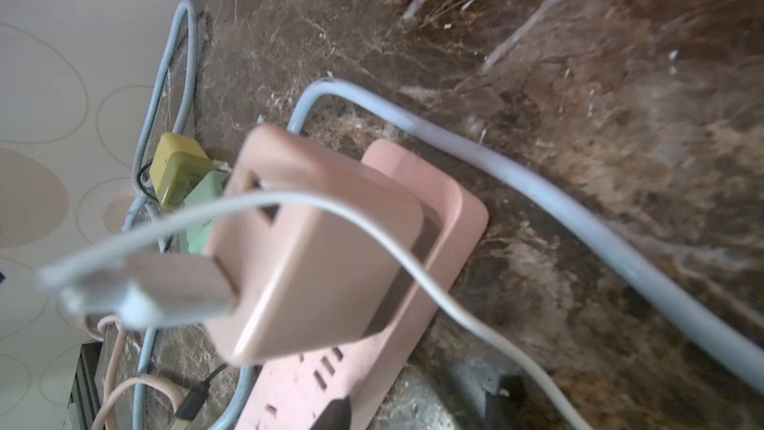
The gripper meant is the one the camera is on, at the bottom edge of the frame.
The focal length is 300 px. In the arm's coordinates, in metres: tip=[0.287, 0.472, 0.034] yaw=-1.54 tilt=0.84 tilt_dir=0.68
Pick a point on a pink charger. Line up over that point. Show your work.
Pink charger: pixel (316, 263)
Spot straight below the gripper: (445, 398)
Error right in the image ~ 0.007 m (as if seen from straight overhead; perspective puts the point's pixel left of the landing spot)
Error up in the image ~ 0.040 m
Image right, in the arm's axes = (cos(yaw), sin(yaw)) = (cos(-1.54), sin(-1.54)) = (0.031, -1.000)
Image up, in the arm's axes = (-sin(yaw), cos(yaw)) = (1.000, 0.031)
Move = error right * image right + error up * image up = 0.007 * (0.031, -1.000) + 0.040 * (1.000, 0.031) = (0.040, -0.006) m
Goal = tip + move = (0.287, 0.472) + (0.040, -0.006) = (0.327, 0.466) m
Length of the move = sqrt(0.040**2 + (-0.006)**2) = 0.040 m
Lined up before moving (within 0.02 m)? 0.040 >= 0.02, so no
